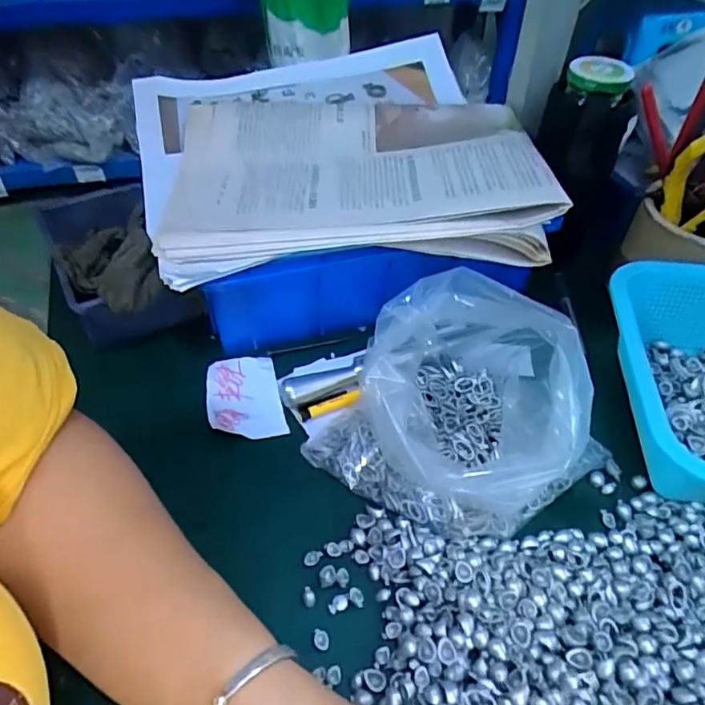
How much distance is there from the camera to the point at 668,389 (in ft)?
1.415

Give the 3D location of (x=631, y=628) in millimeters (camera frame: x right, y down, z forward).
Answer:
(153, 151, 316)

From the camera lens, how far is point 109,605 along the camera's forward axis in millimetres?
243

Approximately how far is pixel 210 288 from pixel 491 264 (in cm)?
20.3

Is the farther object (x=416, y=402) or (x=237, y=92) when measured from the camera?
(x=237, y=92)

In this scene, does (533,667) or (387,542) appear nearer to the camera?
(533,667)

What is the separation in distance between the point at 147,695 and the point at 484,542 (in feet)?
0.673

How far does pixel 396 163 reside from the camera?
1.511 ft

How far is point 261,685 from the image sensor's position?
0.729 feet

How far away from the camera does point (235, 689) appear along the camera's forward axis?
0.221 metres

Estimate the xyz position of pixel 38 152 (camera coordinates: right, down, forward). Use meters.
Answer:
(-1.235, -0.787, 2.269)

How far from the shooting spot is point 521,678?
29.5 cm

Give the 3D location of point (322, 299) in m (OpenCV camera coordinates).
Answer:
(-0.026, -0.047, 0.504)

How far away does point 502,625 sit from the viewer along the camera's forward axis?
312mm

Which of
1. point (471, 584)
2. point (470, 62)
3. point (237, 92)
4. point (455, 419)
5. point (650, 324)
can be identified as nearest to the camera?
point (471, 584)

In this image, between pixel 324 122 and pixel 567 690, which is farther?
pixel 324 122

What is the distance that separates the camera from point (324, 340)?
0.472 m

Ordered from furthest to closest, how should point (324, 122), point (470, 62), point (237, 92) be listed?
point (470, 62)
point (237, 92)
point (324, 122)

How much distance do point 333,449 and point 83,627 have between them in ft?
0.609

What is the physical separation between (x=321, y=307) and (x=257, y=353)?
90 millimetres

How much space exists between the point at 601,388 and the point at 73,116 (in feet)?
7.958

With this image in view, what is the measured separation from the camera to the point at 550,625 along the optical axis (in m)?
0.314

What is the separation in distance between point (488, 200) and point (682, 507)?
0.236 meters
